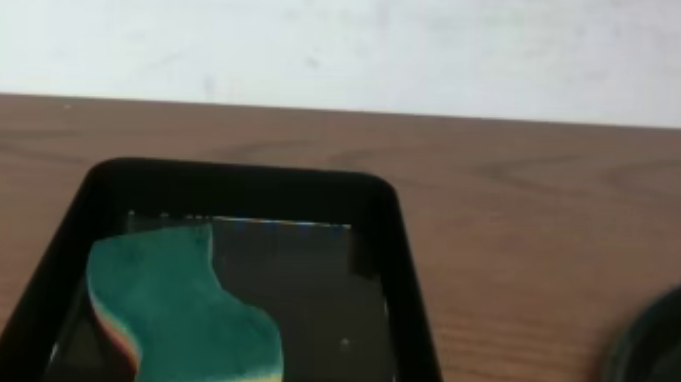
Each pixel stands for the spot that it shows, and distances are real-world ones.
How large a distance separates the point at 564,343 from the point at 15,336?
0.911ft

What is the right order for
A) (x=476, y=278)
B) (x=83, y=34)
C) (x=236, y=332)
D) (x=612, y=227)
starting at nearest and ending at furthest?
(x=236, y=332), (x=476, y=278), (x=612, y=227), (x=83, y=34)

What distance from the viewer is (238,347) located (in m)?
0.298

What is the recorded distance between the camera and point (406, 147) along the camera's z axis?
569 mm

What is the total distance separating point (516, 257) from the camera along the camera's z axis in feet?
1.472

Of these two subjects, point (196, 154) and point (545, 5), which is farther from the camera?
point (545, 5)

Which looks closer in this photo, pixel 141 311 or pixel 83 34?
pixel 141 311

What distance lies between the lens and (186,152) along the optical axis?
521 millimetres

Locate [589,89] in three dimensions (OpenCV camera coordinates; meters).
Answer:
(0.208, -0.086, 0.633)

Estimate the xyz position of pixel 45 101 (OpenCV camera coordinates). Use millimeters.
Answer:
(-264, -81, 578)

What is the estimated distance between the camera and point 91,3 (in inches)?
21.56

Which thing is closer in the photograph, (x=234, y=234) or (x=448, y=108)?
(x=234, y=234)

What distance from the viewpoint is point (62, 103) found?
577 mm

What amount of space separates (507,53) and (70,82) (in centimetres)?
37.8

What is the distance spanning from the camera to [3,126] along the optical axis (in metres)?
0.529

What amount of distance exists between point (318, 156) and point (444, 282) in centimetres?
16.8

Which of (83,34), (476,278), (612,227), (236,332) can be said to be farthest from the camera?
(83,34)

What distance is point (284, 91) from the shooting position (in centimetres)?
60.6

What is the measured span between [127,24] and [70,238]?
26.9 cm

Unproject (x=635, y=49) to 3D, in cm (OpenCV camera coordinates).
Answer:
(23.9, -11.7, 61.9)

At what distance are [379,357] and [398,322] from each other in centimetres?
2.2

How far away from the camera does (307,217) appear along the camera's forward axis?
0.440 meters

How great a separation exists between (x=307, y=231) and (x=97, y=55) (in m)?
0.273
